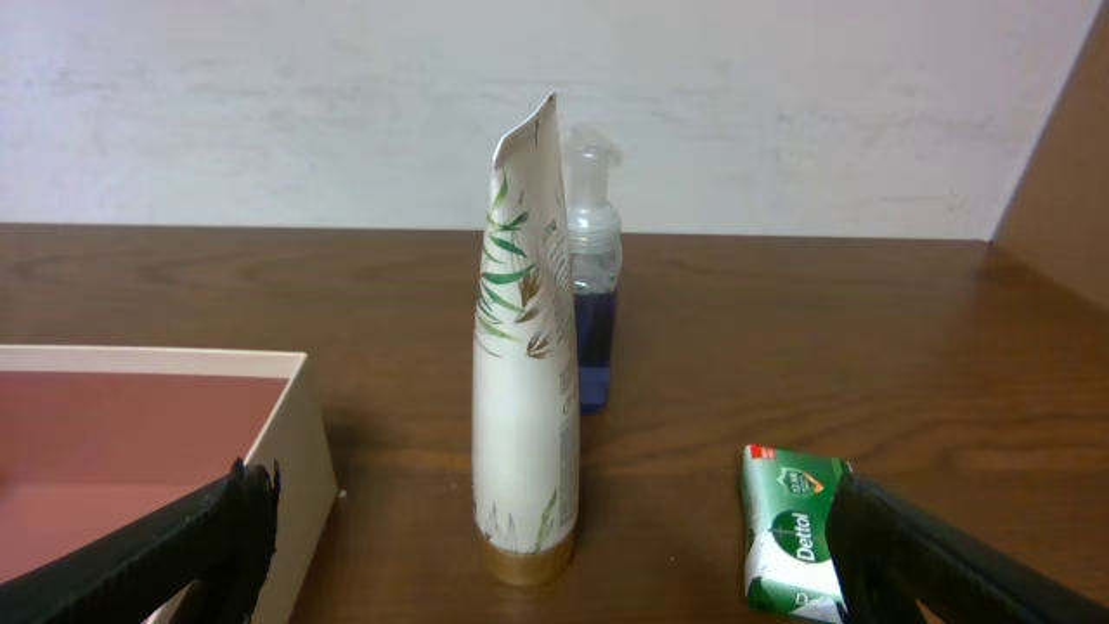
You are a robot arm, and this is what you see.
The white leaf-printed tube: how wide?
Approximately 38 mm.
How far is the green Dettol soap from me, looking through this camera?
Roughly 252 mm.
What's the length of the vector from the blue pump bottle @ (591, 276) to the white leaf-printed tube @ (527, 347)?
Looks like 129 mm.
Okay, the blue pump bottle versus the white leaf-printed tube: which one's closer to the camera?
The white leaf-printed tube, it seems.
